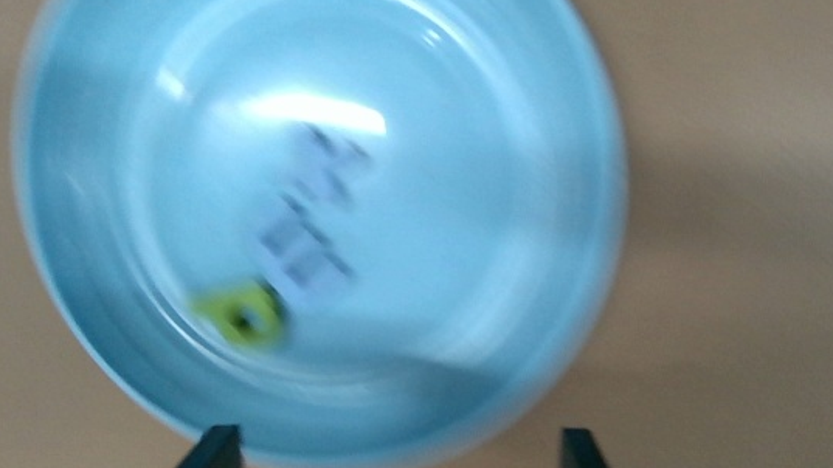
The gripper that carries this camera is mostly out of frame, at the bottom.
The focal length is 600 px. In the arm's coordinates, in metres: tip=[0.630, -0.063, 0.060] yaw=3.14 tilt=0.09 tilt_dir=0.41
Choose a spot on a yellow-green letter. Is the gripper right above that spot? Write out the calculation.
Yellow-green letter: pixel (241, 313)
Where the gripper would land: (421, 392)
Error right in the picture ≈ -0.067 m
Error up in the picture ≈ 0.029 m
Picture right, in the arm's axes = (cos(yaw), sin(yaw)) = (cos(3.14), sin(3.14)) = (-1.000, 0.002)
Picture up, in the arm's axes = (-sin(yaw), cos(yaw)) = (-0.002, -1.000)
Move = error right × picture right + error up × picture up = -0.067 × (-1.000, 0.002) + 0.029 × (-0.002, -1.000) = (0.067, -0.029) m
Target = tip + move = (0.630, -0.063) + (0.067, -0.029) = (0.697, -0.092) m
Distance to move = √(0.067² + (-0.029)²) = 0.073 m
Lined up (within 0.02 m)? 0.073 ≥ 0.02, so no
